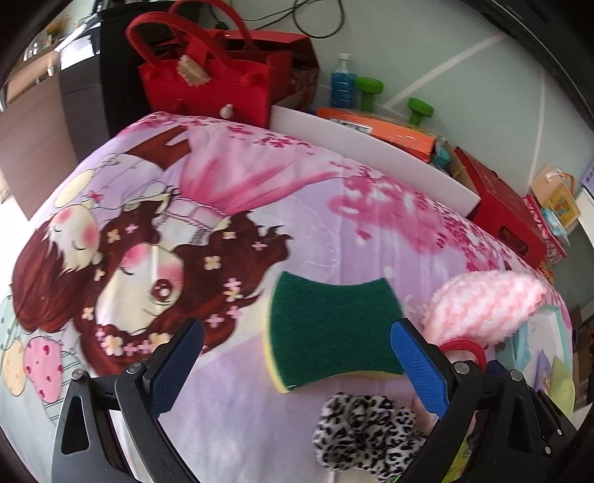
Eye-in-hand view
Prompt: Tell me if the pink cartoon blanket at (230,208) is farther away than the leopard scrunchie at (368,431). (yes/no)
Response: Yes

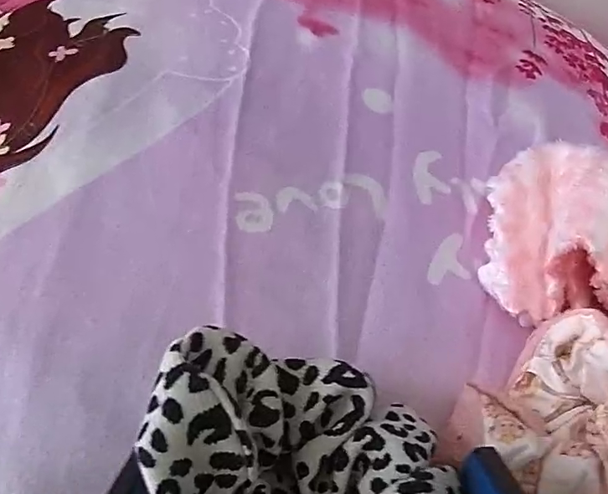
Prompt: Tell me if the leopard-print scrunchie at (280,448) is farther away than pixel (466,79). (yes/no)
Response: No

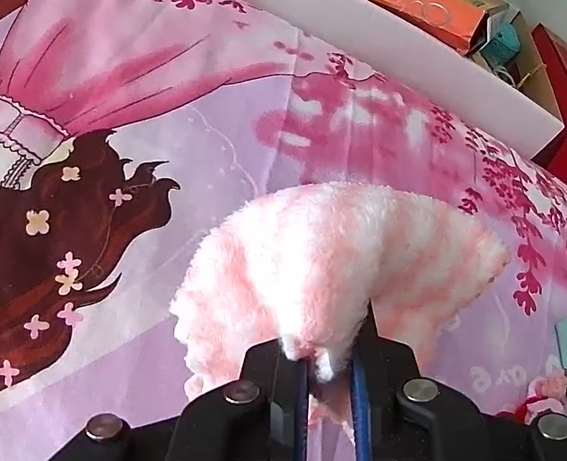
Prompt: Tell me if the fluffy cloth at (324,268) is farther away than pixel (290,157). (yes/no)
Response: No

